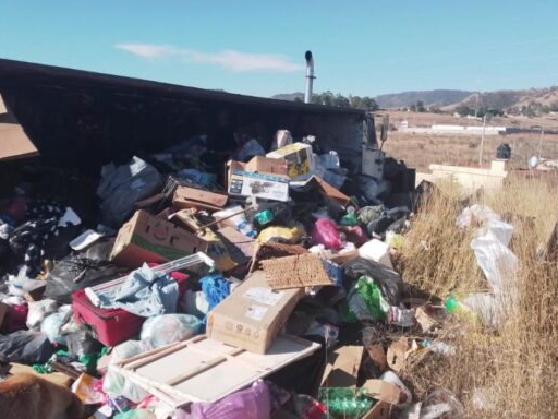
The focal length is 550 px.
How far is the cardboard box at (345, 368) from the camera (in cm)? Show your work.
Opposite edges: (321, 384), (363, 346)
Real size ≈ 36.2 cm
Size in the image = √((363 − 321)² + (384 − 346)²) = 57 px
Distance = focal length × real size / size in the image = 550 × 36.2 / 57 = 349.3 cm
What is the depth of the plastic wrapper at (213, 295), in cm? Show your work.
Opposite edges: (204, 276), (213, 308)
Real size ≈ 24.8 cm
Size in the image = √((213 − 204)² + (308 − 276)²) = 33 px
Distance = focal length × real size / size in the image = 550 × 24.8 / 33 = 413.3 cm
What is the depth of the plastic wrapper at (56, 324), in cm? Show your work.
Opposite edges: (68, 304), (52, 344)
Real size ≈ 31.0 cm
Size in the image = √((68 − 52)² + (344 − 304)²) = 43 px
Distance = focal length × real size / size in the image = 550 × 31.0 / 43 = 396.5 cm
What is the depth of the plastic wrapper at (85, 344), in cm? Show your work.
Opposite edges: (66, 345), (102, 345)
Real size ≈ 24.9 cm
Size in the image = 102 − 66 = 36 px
Distance = focal length × real size / size in the image = 550 × 24.9 / 36 = 380.4 cm
